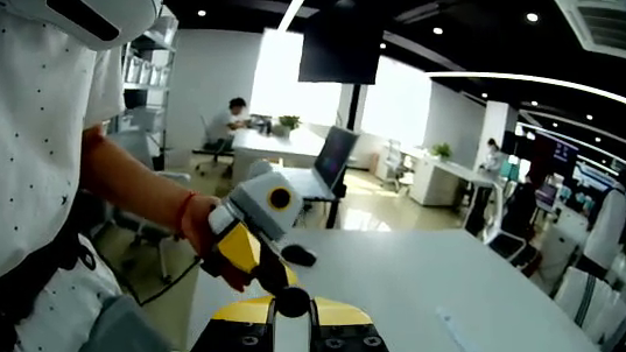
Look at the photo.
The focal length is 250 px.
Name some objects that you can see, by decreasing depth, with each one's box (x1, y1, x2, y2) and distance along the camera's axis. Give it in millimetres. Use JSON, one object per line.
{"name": "white office chair", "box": [381, 140, 414, 193], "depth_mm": 4372}
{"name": "green potted plant", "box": [430, 142, 452, 160], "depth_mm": 3911}
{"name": "white desk", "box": [410, 157, 498, 206], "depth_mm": 3572}
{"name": "white office chair", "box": [195, 114, 233, 176], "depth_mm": 3371}
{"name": "green potted plant", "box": [273, 115, 301, 138], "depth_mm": 3266}
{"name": "white desk", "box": [232, 128, 324, 185], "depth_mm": 2668}
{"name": "metal shelf", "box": [133, 29, 176, 52], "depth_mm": 1942}
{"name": "white office chair", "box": [108, 129, 191, 283], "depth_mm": 1550}
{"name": "laptop", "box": [279, 126, 358, 202], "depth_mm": 1008}

